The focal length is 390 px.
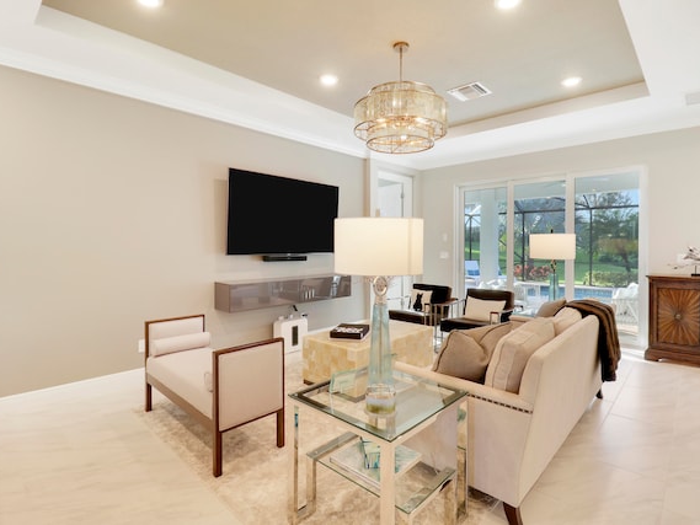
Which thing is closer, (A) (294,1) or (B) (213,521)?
(B) (213,521)

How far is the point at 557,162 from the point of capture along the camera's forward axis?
5.35m

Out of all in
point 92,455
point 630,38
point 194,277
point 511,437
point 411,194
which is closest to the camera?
point 511,437

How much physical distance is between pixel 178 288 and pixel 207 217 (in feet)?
2.66

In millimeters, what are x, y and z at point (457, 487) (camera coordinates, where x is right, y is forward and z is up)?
(506, 1834, -1062)

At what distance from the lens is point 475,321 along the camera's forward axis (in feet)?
14.5

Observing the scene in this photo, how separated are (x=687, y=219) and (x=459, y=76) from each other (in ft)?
10.2

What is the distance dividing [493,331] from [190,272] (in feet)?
10.3

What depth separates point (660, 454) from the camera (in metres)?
2.37

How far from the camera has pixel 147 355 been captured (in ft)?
9.76

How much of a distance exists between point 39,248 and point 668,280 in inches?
235

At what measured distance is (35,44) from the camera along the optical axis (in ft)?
9.58

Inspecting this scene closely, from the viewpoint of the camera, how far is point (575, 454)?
2.39m

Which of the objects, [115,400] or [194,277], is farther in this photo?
[194,277]

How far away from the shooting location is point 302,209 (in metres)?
4.97

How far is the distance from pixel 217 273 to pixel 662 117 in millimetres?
5253

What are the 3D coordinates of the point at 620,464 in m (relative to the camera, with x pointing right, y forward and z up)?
(1.60, 2.27, -1.19)

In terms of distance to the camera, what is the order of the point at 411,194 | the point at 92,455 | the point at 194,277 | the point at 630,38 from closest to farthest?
1. the point at 92,455
2. the point at 630,38
3. the point at 194,277
4. the point at 411,194

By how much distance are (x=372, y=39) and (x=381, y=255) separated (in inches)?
87.2

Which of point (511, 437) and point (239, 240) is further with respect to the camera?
point (239, 240)

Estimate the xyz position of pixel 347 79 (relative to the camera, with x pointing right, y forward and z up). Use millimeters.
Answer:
(-22, 3760, 1766)

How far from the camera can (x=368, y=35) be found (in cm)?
298

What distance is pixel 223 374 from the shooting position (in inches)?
86.2
